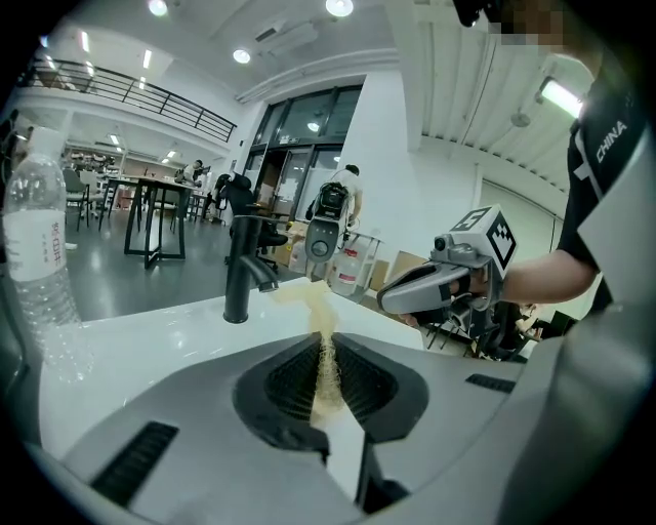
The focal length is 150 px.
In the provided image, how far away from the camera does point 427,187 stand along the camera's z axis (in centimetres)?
198.8

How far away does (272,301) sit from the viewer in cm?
33.8

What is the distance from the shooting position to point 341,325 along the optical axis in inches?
13.85

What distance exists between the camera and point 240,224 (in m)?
0.200

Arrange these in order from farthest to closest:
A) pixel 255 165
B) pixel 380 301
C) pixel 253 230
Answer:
1. pixel 255 165
2. pixel 253 230
3. pixel 380 301

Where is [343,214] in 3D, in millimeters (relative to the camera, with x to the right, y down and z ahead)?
(185, -451, 1523)

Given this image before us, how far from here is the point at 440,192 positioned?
1.912 meters

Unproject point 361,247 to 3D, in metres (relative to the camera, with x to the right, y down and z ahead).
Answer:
(0.480, -0.157, 2.043)

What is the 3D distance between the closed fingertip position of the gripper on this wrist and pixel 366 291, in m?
2.327

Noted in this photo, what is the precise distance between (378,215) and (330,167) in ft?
5.376

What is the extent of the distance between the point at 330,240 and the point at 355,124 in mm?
2640

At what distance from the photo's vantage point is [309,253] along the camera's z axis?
1.522 m

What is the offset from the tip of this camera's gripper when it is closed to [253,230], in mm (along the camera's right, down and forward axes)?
(-111, -95, 99)

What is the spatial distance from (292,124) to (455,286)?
511.9cm

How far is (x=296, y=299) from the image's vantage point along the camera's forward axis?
0.388m

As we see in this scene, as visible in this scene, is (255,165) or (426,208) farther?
(255,165)

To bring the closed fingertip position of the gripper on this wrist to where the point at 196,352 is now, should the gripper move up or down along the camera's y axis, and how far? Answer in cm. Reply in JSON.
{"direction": "down", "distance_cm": 7.1}

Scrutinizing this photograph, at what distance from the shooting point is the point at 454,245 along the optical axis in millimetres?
168

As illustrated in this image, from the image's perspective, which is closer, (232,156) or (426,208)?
(426,208)

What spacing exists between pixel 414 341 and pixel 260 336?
36.7cm

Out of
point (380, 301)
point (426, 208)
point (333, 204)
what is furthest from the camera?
point (426, 208)

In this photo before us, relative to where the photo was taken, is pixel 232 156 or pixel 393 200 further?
pixel 232 156

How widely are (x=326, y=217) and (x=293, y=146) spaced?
10.144 feet

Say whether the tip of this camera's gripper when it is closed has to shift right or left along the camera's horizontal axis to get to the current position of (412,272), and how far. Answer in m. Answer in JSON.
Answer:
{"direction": "right", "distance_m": 0.112}

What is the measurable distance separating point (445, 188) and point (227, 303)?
2.811 m

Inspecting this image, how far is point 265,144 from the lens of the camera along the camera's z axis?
374.2 cm

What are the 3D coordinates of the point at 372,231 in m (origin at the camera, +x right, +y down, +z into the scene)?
(0.758, -0.454, 2.415)
